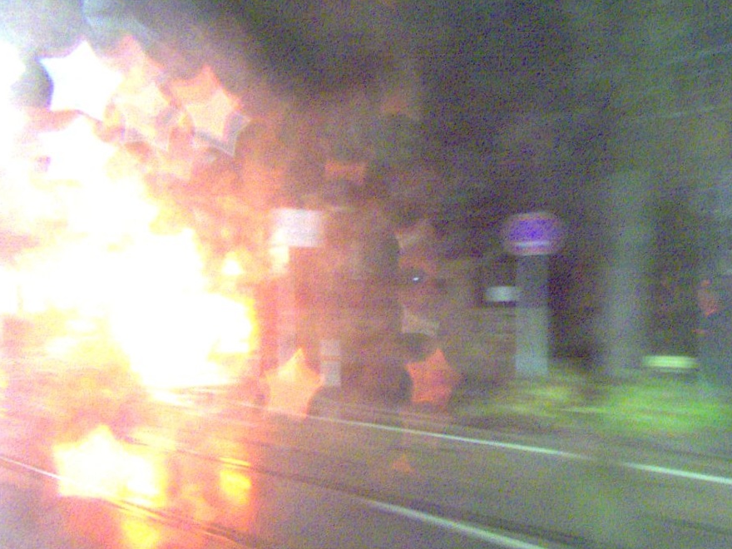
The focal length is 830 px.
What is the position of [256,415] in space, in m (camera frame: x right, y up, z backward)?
(-1.65, -2.12, -13.03)

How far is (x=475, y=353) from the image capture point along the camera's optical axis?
17.5 meters

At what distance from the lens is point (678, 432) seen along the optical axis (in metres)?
9.42

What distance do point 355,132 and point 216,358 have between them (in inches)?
730

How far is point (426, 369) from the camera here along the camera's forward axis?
18614 millimetres

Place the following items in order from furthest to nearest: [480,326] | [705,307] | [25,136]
[25,136], [480,326], [705,307]

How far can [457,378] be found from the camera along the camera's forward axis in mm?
17570

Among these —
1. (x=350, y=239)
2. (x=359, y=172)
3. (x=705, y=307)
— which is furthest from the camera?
(x=359, y=172)

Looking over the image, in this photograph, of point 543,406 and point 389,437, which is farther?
point 389,437

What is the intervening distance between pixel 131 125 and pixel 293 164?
29.0ft

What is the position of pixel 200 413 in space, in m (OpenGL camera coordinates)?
(-2.45, -2.05, -12.82)

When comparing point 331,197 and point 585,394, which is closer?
point 585,394

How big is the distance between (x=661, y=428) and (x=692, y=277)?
15.3 ft

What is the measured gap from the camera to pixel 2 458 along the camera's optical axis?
3928 centimetres

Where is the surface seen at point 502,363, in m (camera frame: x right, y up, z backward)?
(2.84, -1.79, -16.91)

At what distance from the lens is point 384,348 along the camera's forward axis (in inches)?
773

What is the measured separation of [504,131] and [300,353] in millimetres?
6965

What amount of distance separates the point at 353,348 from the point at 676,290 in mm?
9129

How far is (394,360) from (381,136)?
17.8 meters

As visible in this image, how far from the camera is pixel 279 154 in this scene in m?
33.7

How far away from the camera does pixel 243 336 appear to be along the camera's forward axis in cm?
1336

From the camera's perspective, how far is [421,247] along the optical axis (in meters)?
16.4

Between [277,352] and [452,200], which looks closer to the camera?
[452,200]
